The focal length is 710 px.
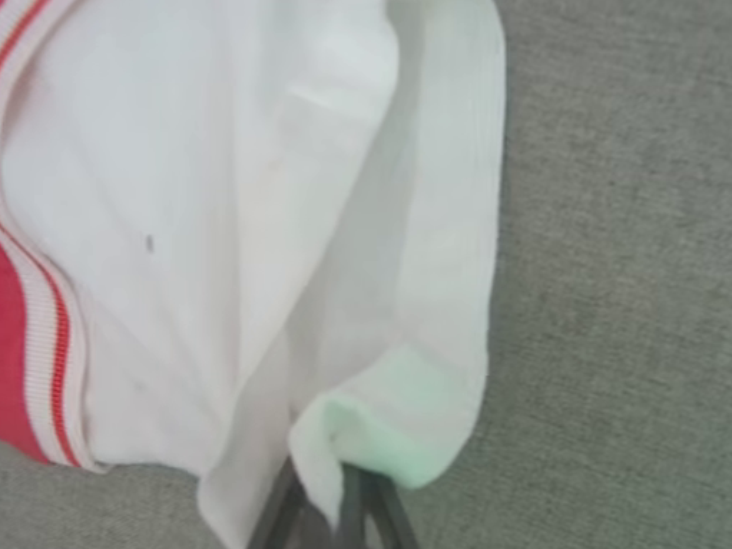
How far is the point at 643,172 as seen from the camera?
15.2 cm

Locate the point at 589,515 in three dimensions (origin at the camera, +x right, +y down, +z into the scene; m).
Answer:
(0.046, 0.049, 0.141)

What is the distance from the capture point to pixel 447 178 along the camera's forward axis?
0.483 feet

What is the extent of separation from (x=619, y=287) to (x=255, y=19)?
0.090 m

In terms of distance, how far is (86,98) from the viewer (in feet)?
0.489

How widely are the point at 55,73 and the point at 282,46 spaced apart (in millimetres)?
48

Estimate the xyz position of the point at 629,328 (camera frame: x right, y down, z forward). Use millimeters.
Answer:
(54, 11, 147)

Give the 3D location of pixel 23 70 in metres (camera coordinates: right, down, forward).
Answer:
(-0.071, -0.042, 0.150)

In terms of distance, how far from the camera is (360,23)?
0.473 feet

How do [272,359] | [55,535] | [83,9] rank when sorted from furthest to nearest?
1. [55,535]
2. [83,9]
3. [272,359]

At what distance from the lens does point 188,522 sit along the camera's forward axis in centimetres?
15.8

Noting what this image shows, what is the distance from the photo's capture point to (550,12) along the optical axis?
16.1 centimetres

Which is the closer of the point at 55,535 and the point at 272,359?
the point at 272,359

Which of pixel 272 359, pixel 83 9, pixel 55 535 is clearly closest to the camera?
pixel 272 359

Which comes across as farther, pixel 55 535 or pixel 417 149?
pixel 55 535

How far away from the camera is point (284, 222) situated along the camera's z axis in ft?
0.436

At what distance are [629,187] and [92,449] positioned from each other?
132mm

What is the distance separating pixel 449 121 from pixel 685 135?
0.156 feet

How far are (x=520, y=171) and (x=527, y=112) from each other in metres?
0.012

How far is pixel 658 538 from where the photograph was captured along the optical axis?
0.138m

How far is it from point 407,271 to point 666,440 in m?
0.063

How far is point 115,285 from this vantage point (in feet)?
0.487

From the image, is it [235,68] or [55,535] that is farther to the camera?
[55,535]
